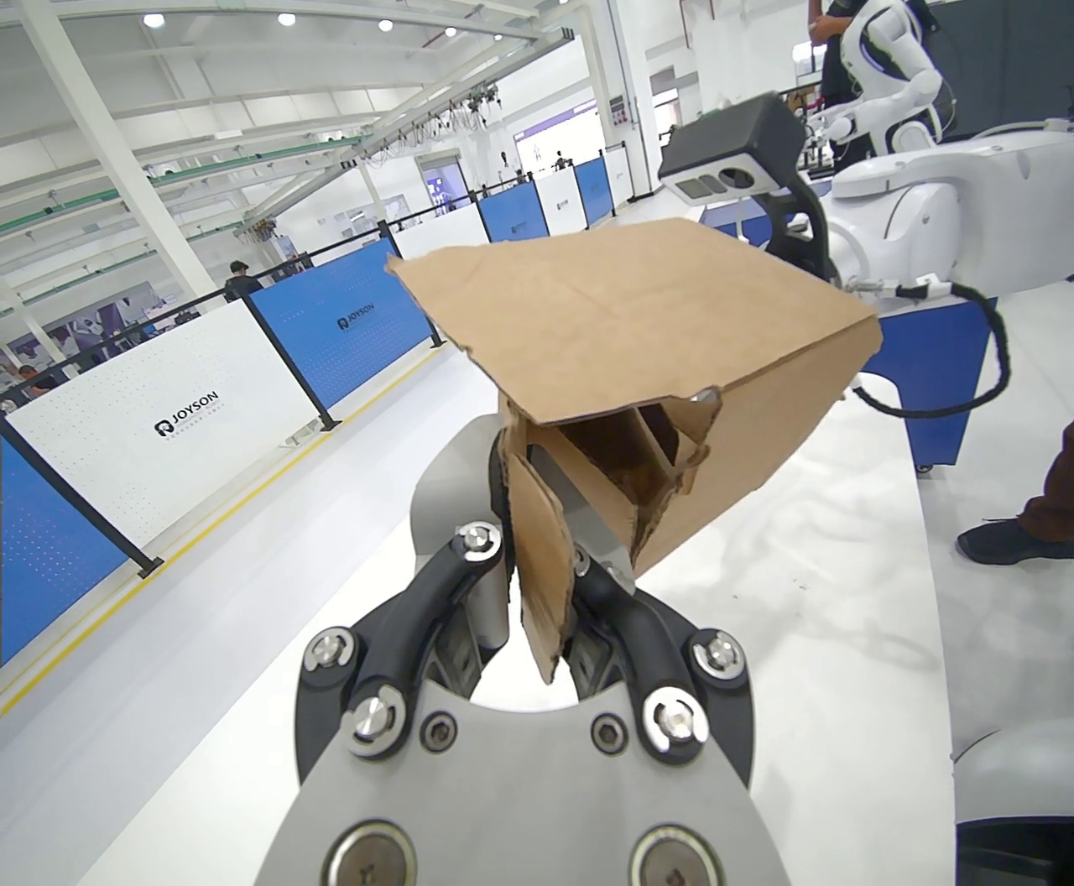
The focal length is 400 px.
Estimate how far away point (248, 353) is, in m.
2.470
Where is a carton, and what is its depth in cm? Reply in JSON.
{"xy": [669, 361], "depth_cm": 8.6}
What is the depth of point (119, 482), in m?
1.981
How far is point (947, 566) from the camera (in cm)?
88.3
